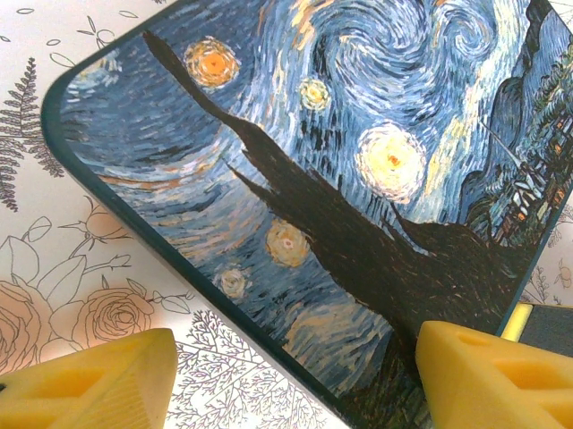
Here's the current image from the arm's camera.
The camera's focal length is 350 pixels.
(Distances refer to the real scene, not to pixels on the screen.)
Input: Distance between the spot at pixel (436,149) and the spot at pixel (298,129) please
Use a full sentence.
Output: The estimated distance from the spot at pixel (298,129) to the spot at pixel (436,149) is 4.6 centimeters.
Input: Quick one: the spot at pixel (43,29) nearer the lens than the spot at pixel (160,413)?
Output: no
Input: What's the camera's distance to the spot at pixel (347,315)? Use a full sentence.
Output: The spot at pixel (347,315) has a depth from the camera of 9.4 centimeters.
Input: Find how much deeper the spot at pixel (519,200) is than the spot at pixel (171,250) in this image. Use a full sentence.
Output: Along the optical axis, the spot at pixel (519,200) is offset behind the spot at pixel (171,250) by 3.6 centimeters.
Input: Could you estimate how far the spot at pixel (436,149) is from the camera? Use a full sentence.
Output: Relative to the camera, the spot at pixel (436,149) sits at a depth of 11.1 centimeters.
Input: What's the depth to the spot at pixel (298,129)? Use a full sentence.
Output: In camera coordinates, the spot at pixel (298,129) has a depth of 9.7 centimeters.
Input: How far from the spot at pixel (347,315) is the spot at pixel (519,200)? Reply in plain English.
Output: Straight-line distance, the spot at pixel (519,200) to the spot at pixel (347,315): 7.5 centimeters.
